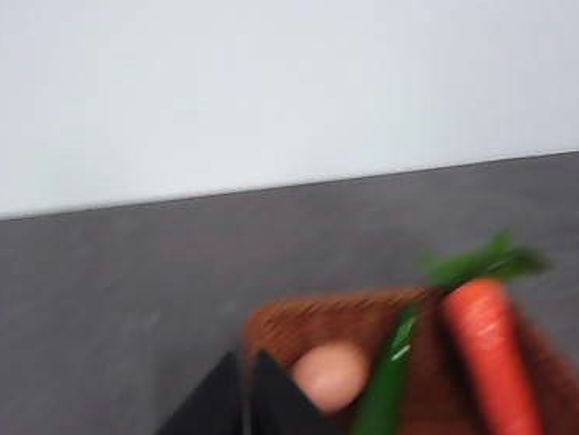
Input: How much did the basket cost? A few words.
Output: Can't tell from the photo.
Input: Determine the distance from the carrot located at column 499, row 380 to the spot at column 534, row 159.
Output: 49.2 cm
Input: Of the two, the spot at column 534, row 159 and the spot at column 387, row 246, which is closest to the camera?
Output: The spot at column 387, row 246
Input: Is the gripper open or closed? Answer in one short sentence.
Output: The gripper looks closed.
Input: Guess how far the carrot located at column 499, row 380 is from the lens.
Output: 47.5 cm
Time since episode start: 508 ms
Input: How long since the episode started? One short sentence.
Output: It has been 508 ms since the episode started.
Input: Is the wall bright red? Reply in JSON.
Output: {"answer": "no"}
